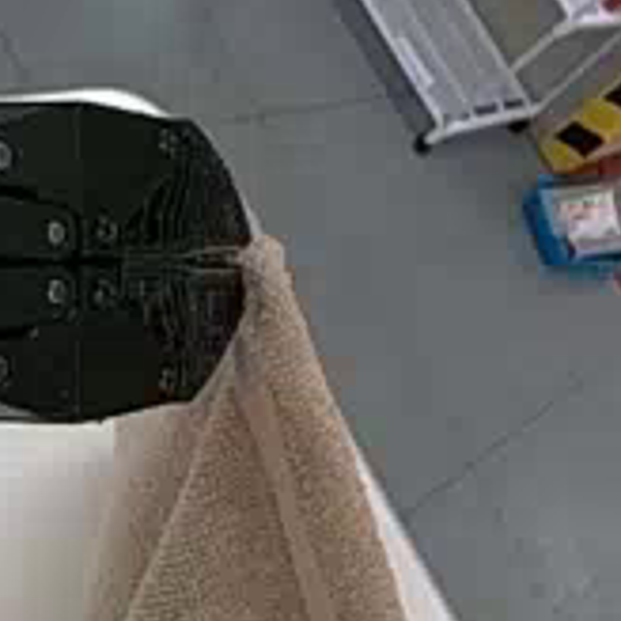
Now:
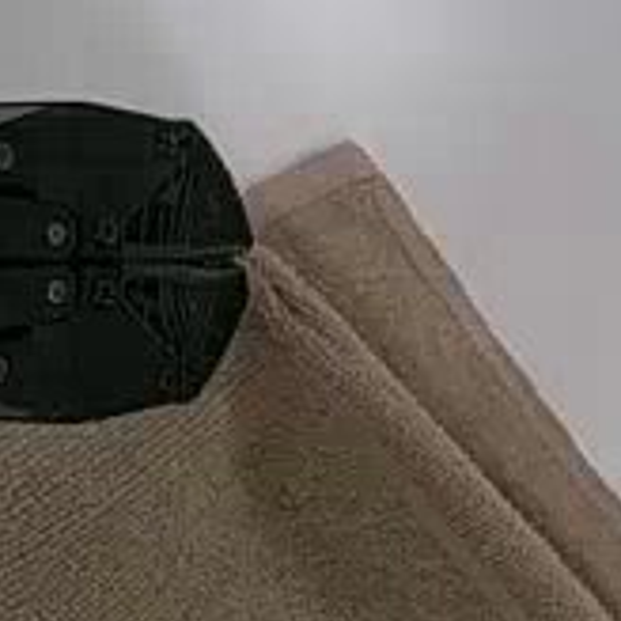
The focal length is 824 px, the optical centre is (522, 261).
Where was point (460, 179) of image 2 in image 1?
out of view
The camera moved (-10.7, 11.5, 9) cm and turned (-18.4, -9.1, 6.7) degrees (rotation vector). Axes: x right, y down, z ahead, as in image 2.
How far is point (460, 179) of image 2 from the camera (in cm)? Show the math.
Match in image 1: out of view, so can't triangulate
Depth by eye ≈ 29.6 cm
